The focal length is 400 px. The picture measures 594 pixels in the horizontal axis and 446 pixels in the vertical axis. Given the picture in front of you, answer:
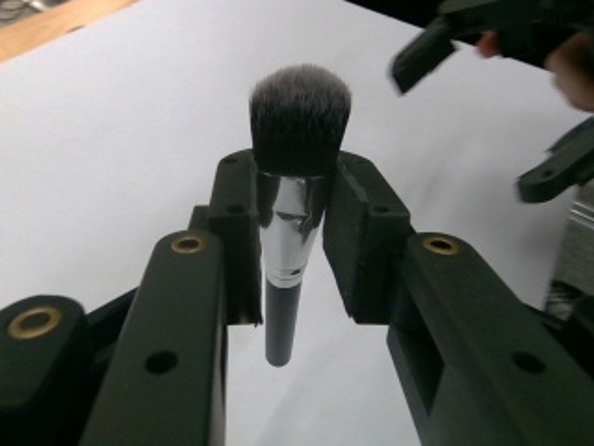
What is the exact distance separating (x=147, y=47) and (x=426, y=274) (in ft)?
1.421

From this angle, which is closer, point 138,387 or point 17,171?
point 138,387

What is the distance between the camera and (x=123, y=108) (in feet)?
1.148

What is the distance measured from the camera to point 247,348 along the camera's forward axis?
233 millimetres

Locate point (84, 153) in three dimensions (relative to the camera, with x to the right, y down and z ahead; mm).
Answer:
(-171, -56, 311)

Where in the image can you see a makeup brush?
(290, 214)

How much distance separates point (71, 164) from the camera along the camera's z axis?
0.992 ft

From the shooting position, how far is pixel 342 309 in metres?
0.257

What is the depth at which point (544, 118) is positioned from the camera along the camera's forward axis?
41.1 centimetres

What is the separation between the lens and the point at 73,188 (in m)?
0.288

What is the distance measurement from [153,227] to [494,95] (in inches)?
14.27

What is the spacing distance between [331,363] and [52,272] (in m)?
0.183

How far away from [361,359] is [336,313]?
0.102 ft

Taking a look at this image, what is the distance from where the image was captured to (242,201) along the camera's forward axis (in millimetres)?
90

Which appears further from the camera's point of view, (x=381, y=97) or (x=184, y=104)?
(x=381, y=97)

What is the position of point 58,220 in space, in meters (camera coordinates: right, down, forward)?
(-0.167, -0.002, 0.270)

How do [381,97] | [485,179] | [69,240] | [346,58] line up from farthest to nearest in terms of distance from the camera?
[346,58] > [381,97] > [485,179] > [69,240]

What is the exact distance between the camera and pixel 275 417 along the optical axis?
0.697ft
